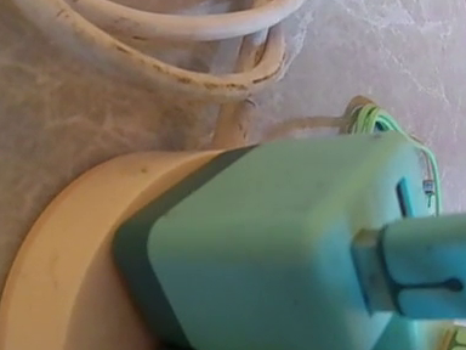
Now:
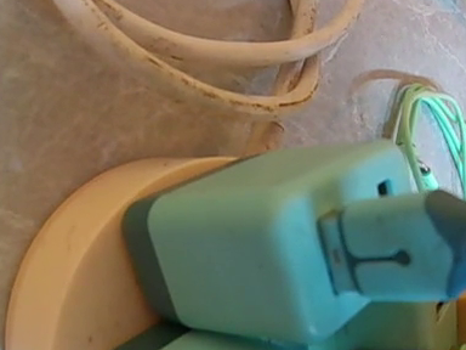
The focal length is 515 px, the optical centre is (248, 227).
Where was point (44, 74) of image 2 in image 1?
out of view
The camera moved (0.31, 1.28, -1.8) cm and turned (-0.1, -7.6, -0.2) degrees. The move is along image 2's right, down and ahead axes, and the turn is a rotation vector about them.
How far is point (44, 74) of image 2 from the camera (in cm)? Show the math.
In image 1: out of view, so can't triangulate
Estimated depth ≈ 11.6 cm
